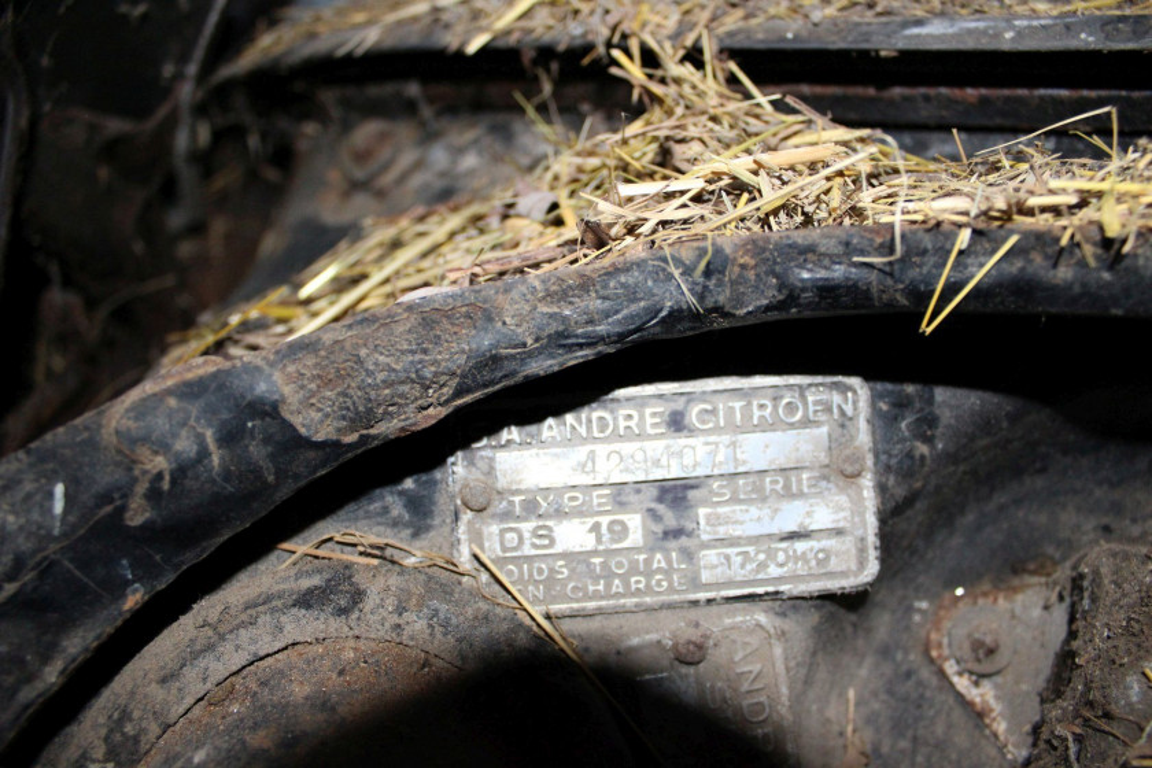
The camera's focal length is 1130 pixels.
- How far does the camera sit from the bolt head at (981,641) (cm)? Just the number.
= 23.2
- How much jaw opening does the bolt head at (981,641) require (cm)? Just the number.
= 1.3
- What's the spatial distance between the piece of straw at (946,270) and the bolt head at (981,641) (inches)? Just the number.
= 3.5
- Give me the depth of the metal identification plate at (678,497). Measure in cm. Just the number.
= 21.4
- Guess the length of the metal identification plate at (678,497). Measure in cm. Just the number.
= 7.9
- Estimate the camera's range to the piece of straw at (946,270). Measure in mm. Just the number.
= 186
